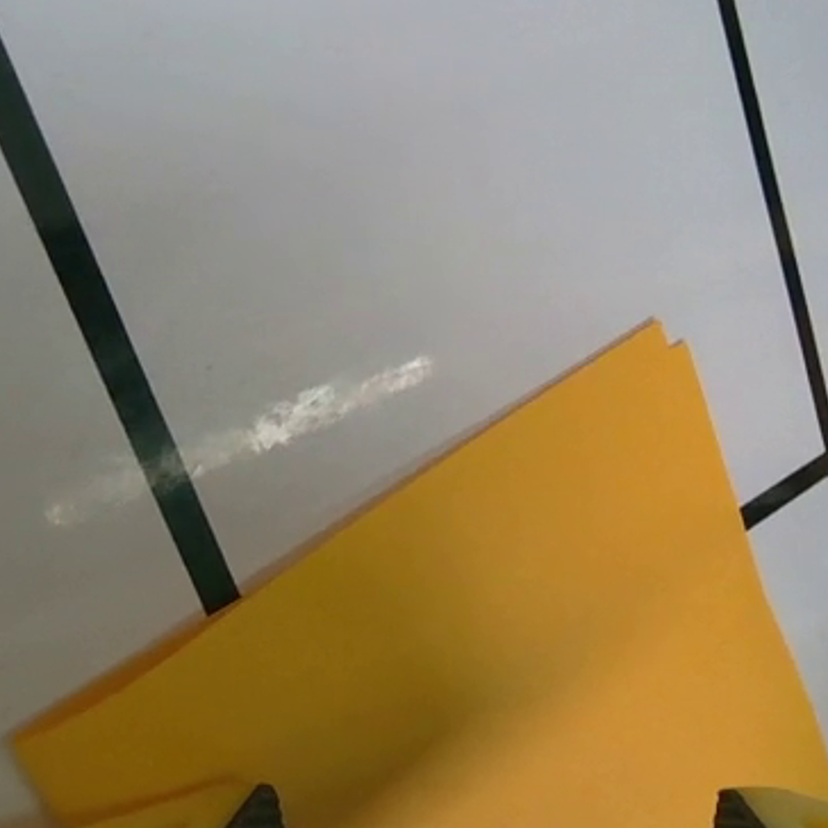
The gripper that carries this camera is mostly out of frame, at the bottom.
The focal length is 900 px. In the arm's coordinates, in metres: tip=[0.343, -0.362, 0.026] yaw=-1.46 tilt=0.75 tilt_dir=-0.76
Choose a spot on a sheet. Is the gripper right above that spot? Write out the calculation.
Sheet: at (535, 722)
Where the gripper would land: (423, 787)
Gap right in the image ≈ 0.017 m
Gap up in the image ≈ 0.006 m
Image right, in the arm's axes = (cos(yaw), sin(yaw)) = (cos(-1.46), sin(-1.46)) = (0.111, -0.994)
Image up, in the arm's axes = (-sin(yaw), cos(yaw)) = (0.994, 0.111)
Move = gap right · image right + gap up · image up = 0.017 · (0.111, -0.994) + 0.006 · (0.994, 0.111) = (0.008, -0.016) m
Target = tip + move = (0.343, -0.362) + (0.008, -0.016) = (0.351, -0.378) m
Length of the move = √(0.008² + (-0.016)²) = 0.018 m
Lined up (within 0.02 m)? 0.018 < 0.02, so yes
